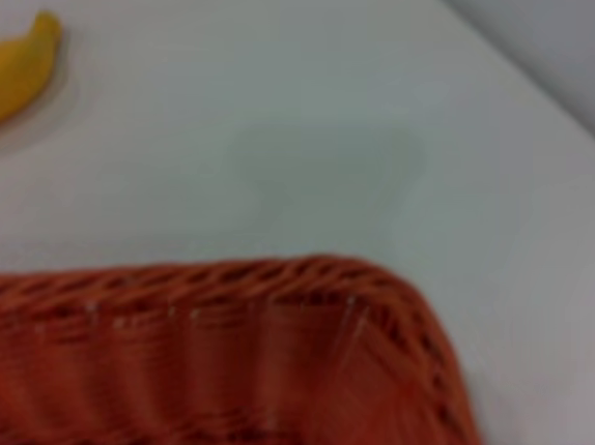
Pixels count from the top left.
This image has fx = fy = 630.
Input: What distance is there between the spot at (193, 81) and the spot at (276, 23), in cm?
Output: Roughly 7.2 centimeters
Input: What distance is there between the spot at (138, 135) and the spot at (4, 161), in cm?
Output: Roughly 7.1 centimeters
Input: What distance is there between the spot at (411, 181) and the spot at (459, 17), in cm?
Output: Roughly 14.0 centimeters
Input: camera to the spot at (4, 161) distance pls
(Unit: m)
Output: Roughly 0.345 meters
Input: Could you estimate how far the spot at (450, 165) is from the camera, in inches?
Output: Roughly 14.2 inches
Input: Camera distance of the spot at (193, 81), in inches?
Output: Roughly 15.0 inches
